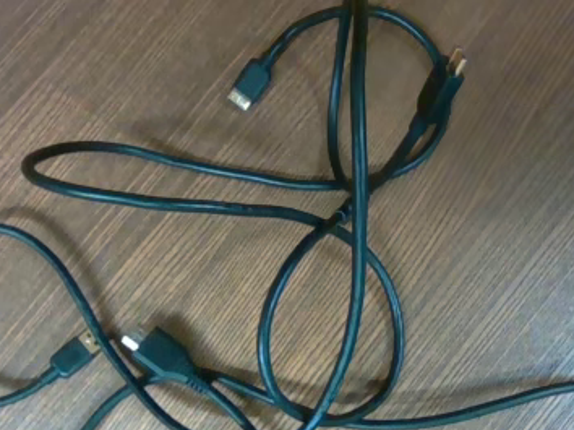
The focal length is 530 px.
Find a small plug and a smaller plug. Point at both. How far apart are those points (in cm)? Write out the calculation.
Small plug: pixel (252, 83), depth ≈ 30.0 cm
Smaller plug: pixel (75, 354), depth ≈ 28.8 cm
Offset in the image plane ≈ 18.1 cm
Depth offset = 30.0 − 28.8 = 1.2 cm
Straight-line distance = √(offset in the image plane² + depth offset²) = √(18.1² + 1.2²) = 18.1 cm
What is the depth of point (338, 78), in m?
0.305
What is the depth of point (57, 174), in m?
0.311
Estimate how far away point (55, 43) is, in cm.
32.3
